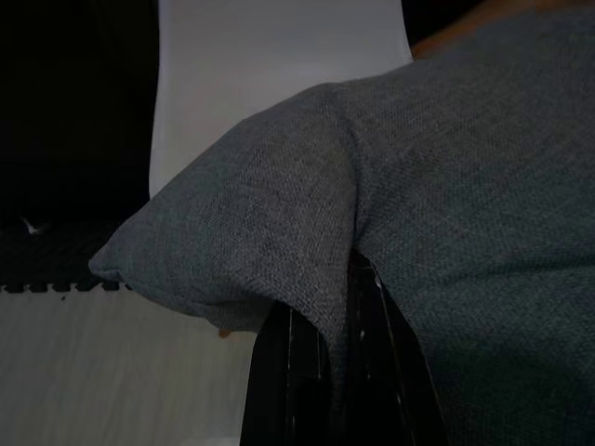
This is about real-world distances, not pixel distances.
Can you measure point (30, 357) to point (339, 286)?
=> Approximately 100.3 cm.
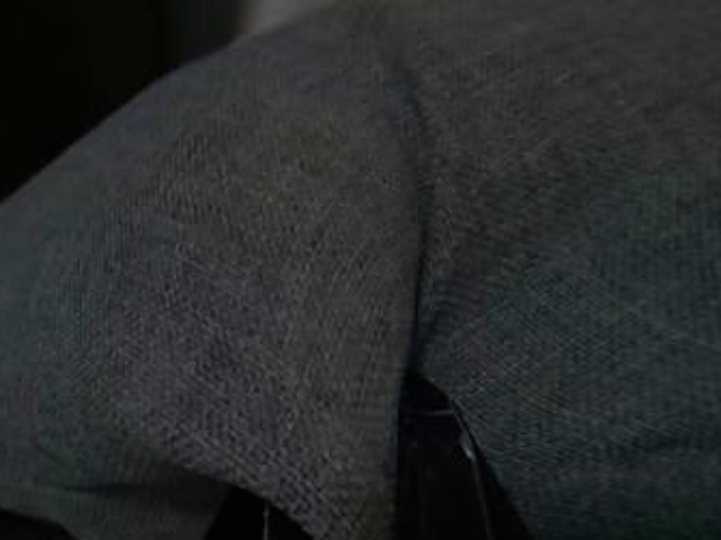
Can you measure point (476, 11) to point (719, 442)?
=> Approximately 7.0 cm.
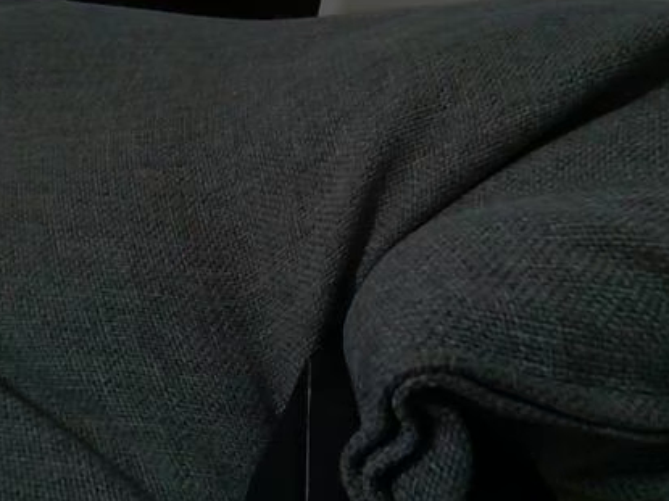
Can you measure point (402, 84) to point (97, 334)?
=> Approximately 6.0 cm.
